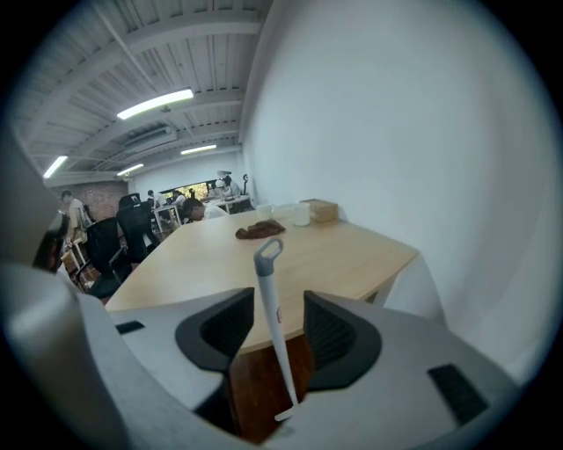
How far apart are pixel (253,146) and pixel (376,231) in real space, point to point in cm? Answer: 265
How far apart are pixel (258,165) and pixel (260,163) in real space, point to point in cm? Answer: 21
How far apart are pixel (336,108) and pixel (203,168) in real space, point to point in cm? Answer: 475
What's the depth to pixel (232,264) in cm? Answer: 41
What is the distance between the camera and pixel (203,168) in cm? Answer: 399
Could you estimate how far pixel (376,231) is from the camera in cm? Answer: 49
